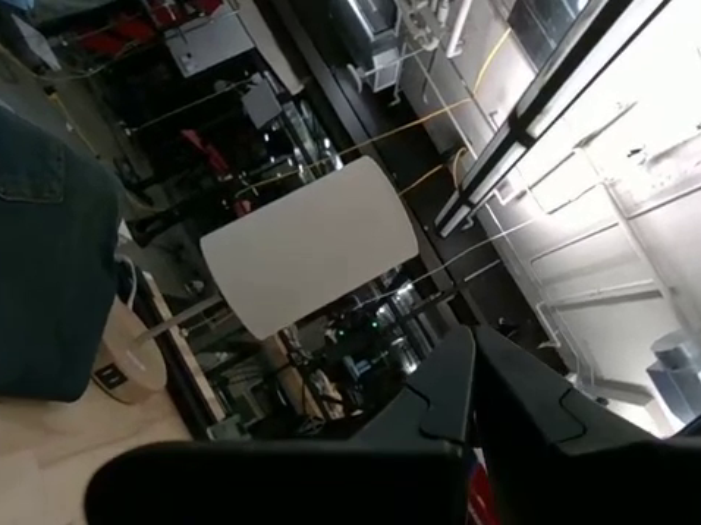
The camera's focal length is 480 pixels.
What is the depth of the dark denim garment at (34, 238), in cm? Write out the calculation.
True size ≈ 23.8 cm
Edges: (34, 126), (34, 398)
Size in the image = 398 − 126 = 272 px
Depth = focal length × true size / size in the image = 480 × 23.8 / 272 = 42.0 cm
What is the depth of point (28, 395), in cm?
41.6
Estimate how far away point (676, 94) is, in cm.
237.7
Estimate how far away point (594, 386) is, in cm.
459.4
